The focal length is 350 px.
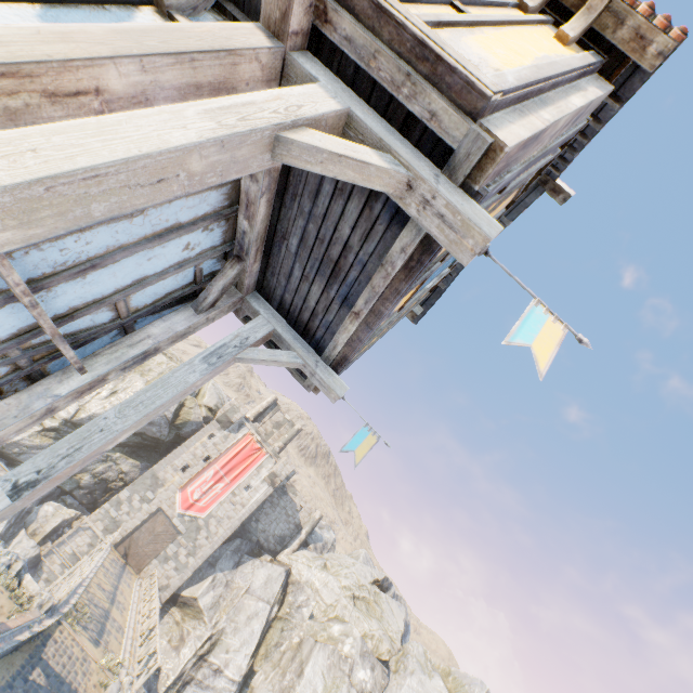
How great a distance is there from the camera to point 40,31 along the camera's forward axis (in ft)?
4.99

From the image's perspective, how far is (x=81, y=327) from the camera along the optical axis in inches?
131

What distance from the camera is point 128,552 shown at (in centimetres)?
2770

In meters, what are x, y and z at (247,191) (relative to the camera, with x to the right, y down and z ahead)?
(-0.93, -1.46, 3.26)

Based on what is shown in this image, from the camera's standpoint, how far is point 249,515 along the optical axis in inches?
1380

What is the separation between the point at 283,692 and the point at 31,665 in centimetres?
2153

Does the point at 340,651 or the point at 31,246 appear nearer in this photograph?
the point at 31,246

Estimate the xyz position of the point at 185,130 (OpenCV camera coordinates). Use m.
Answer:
(-0.72, -0.97, 1.56)

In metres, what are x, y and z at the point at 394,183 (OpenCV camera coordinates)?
(0.30, -1.02, 2.17)

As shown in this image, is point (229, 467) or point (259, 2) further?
point (229, 467)

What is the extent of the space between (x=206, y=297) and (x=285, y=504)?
37541 millimetres

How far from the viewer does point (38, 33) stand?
1.51 metres

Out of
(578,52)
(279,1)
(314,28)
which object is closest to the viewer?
(279,1)

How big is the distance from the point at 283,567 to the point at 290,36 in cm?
3867

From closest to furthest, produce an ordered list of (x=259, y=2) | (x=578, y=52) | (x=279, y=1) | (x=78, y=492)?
(x=279, y=1)
(x=259, y=2)
(x=578, y=52)
(x=78, y=492)

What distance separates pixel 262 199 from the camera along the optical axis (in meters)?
3.24

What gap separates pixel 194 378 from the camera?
3770mm

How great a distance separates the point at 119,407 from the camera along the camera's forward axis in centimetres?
339

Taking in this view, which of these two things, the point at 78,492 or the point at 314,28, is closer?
the point at 314,28

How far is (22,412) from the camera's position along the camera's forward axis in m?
3.11

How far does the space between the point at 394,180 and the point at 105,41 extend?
1.58 metres

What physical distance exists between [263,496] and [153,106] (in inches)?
1415

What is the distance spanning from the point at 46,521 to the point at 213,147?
1423 inches
